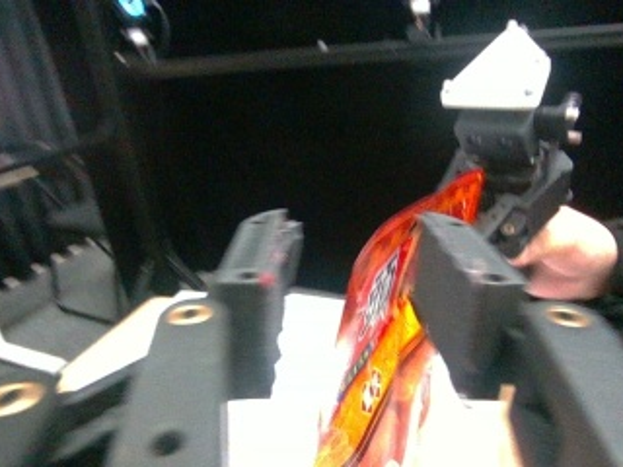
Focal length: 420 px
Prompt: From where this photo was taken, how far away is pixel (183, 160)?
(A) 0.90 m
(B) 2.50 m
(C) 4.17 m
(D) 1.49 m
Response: D

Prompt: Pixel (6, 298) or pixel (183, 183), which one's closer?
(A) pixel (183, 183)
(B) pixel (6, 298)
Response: A

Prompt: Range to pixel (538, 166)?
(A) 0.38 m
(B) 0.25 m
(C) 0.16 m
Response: B

